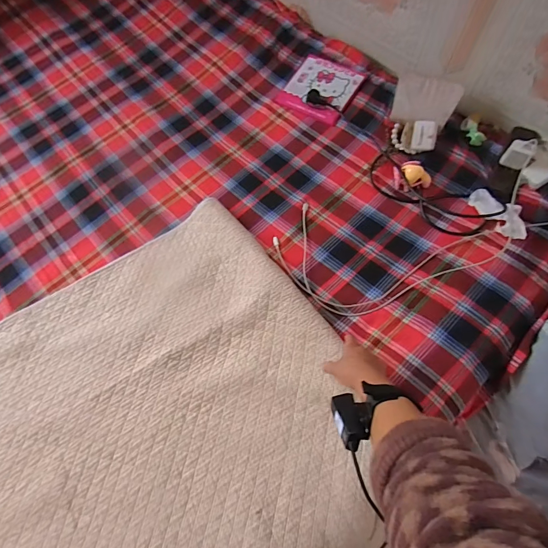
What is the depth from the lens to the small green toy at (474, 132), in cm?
84.1
